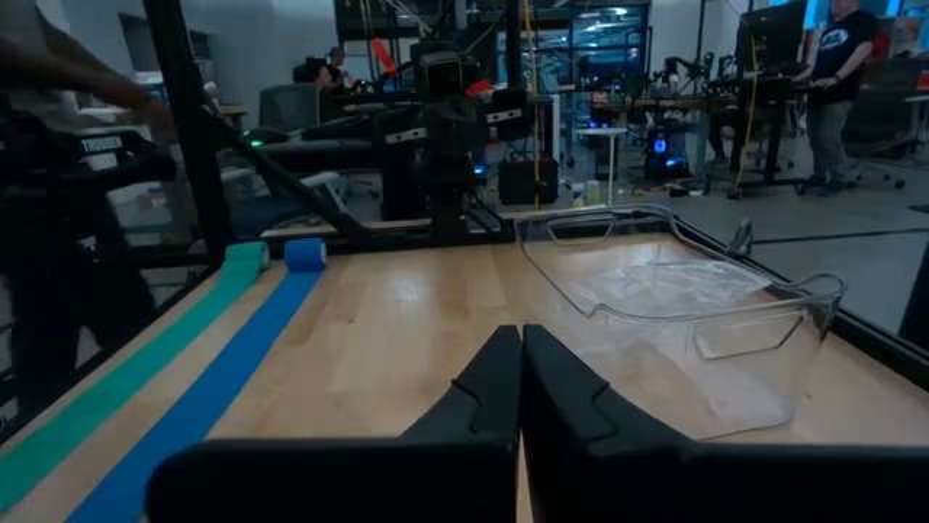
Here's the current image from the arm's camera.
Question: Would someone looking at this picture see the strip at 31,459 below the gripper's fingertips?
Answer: Yes.

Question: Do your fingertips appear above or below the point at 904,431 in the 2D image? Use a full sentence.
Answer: In the 2D image, the fingertips are above the point at 904,431.

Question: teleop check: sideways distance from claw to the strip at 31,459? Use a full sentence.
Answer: The left/right gap between the gripper fingers and the strip at 31,459 measures 318 mm left.

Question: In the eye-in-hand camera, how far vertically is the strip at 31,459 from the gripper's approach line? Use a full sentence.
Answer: The end-effector-frame vertical offset from the gripper line to the strip at 31,459 comes out to 188 mm down.

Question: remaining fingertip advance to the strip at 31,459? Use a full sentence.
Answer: Measured along the approach axis, the fingertips are short of the strip at 31,459 by 161 mm.

